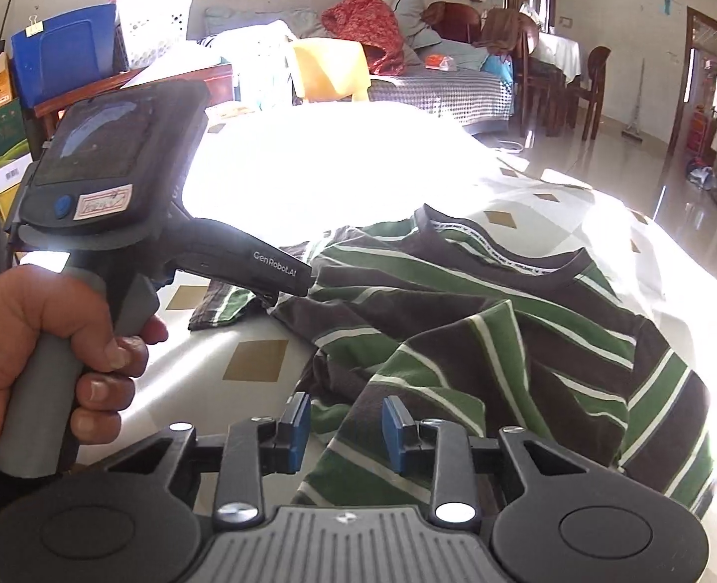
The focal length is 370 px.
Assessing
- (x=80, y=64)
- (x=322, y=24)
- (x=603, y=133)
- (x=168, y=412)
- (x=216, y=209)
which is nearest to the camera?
(x=168, y=412)

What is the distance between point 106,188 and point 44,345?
0.059 m

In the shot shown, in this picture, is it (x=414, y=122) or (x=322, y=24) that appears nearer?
(x=414, y=122)

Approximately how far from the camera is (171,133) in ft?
0.374

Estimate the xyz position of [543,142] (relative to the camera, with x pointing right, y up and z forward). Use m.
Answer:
(1.224, 1.003, 2.106)

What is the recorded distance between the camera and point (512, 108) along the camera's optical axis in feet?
6.542

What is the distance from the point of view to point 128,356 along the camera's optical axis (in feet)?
0.414

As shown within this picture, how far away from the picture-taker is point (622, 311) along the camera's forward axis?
285 millimetres

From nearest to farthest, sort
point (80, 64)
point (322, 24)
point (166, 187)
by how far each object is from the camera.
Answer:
point (166, 187), point (80, 64), point (322, 24)

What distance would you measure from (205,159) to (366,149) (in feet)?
0.969

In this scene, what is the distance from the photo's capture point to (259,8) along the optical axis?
1.154 metres

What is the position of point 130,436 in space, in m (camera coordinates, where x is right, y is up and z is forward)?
(-0.158, -0.098, 0.207)

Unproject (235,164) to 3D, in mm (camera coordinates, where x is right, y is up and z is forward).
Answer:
(-187, 198, 527)

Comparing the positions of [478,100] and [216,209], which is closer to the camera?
[216,209]

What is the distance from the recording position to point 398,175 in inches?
24.85

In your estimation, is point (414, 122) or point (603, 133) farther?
point (603, 133)

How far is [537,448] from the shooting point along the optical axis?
0.255 feet

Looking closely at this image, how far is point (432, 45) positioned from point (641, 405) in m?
2.244

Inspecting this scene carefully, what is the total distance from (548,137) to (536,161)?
0.812 m

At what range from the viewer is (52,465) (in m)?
0.086

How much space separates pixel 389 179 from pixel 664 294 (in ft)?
1.516

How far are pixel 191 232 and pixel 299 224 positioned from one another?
1.144 ft

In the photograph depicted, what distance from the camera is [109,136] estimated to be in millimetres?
110
